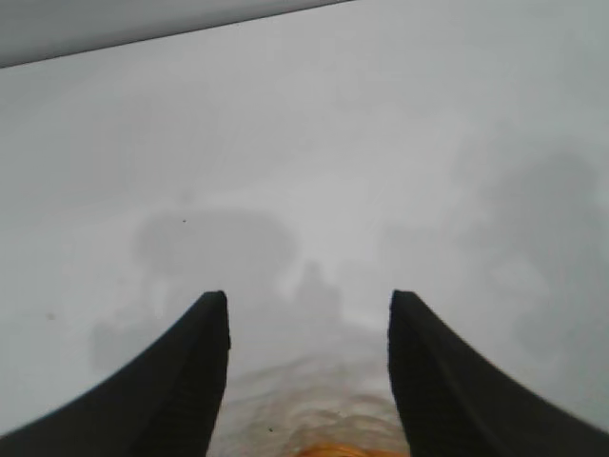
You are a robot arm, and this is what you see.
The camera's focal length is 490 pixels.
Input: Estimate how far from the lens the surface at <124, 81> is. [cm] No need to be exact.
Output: Roughly 30 cm
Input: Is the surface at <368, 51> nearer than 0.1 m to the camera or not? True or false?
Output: False
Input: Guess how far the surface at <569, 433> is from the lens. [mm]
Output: Roughly 66 mm
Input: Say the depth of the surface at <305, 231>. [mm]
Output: Roughly 281 mm
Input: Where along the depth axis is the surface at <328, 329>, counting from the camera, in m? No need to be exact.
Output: Roughly 0.27 m
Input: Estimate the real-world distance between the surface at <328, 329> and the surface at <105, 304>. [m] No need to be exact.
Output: Roughly 0.12 m
